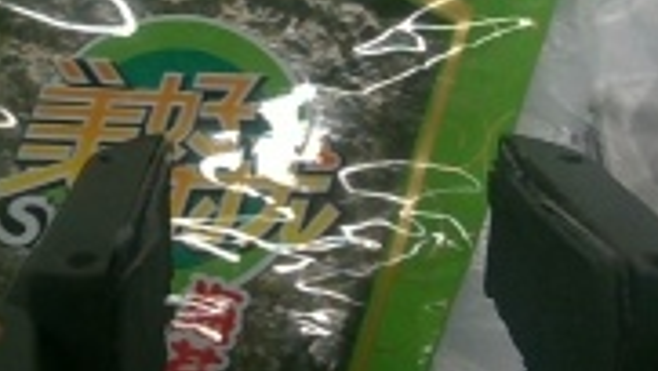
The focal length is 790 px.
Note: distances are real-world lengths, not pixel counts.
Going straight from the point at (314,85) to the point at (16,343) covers 3 inches.
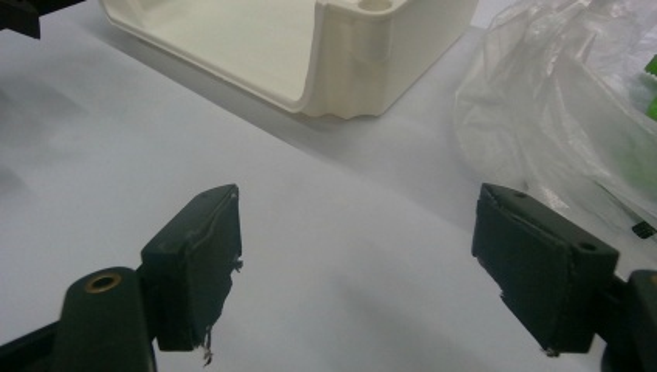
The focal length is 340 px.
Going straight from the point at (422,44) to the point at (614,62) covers 6 inches.
